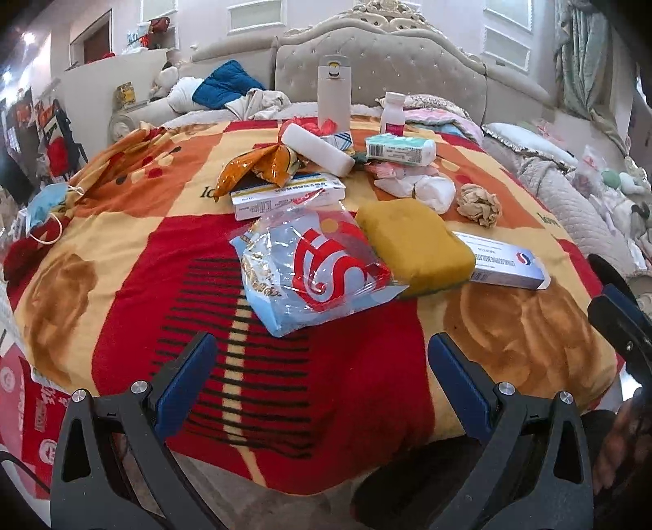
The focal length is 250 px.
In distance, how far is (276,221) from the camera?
16.5 cm

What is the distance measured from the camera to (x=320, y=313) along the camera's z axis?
0.464 ft

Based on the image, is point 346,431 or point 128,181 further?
point 128,181

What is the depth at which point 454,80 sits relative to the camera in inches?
45.41

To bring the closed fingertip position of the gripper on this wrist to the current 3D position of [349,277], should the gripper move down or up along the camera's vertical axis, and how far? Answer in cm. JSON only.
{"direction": "up", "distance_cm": 2.9}

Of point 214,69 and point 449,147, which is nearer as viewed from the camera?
point 449,147

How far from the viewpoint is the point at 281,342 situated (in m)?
0.15

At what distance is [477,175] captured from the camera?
357 mm

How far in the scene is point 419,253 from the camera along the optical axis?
0.517 ft

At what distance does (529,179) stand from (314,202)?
135.9 centimetres

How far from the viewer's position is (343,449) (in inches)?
4.40

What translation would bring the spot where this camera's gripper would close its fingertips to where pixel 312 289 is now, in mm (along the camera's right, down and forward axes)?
(-5, -22, 10)

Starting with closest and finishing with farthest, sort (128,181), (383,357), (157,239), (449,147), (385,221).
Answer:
(383,357) < (385,221) < (157,239) < (128,181) < (449,147)

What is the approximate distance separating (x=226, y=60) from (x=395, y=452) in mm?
2169

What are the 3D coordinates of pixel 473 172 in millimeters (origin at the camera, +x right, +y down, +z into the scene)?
(267, -167, 362)

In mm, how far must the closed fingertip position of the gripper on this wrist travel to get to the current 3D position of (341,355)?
27

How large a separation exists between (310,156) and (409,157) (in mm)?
115

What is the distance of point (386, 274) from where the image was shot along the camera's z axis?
146 millimetres

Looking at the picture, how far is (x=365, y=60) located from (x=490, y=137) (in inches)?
39.09

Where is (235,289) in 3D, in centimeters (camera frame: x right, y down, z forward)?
(-6.7, 1.7, 18.5)

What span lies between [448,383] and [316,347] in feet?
0.28

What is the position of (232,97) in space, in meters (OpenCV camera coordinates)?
(-0.584, -1.109, 1.288)

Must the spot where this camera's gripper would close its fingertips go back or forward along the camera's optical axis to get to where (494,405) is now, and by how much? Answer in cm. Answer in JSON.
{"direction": "back", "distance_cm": 7.4}

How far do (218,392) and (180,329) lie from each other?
0.06m

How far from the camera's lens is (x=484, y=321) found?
0.16 metres

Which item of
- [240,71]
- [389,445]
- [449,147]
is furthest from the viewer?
[240,71]

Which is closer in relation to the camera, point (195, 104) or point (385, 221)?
point (385, 221)
